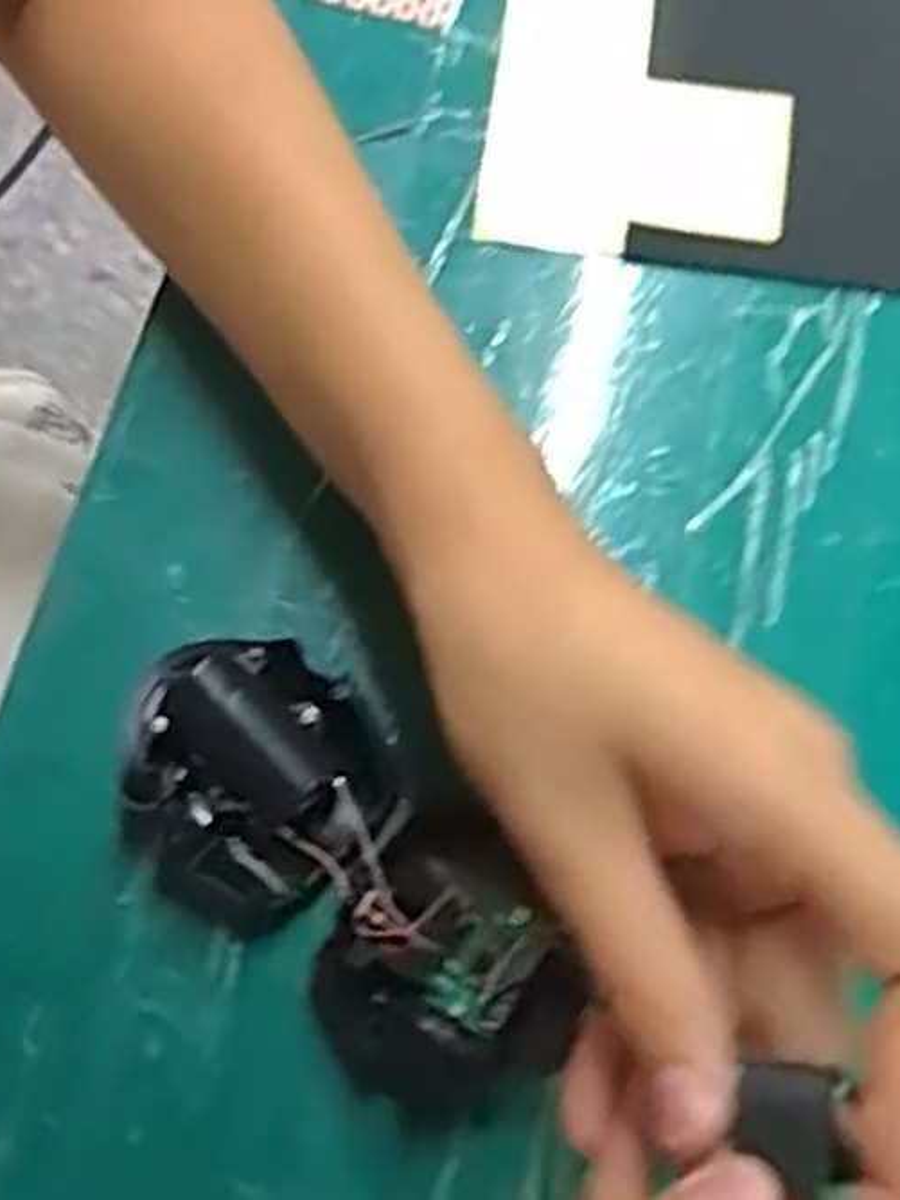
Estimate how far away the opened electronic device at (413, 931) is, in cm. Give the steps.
Endpoints: (150, 678), (552, 1073)
Real size ≈ 12.2 cm
Size in the image = √((552 - 150)² + (1073 - 678)²) = 564 px
Focal length ≈ 1340 px
Depth = focal length · real size / size in the image = 1340 · 12.2 / 564 = 29.0 cm
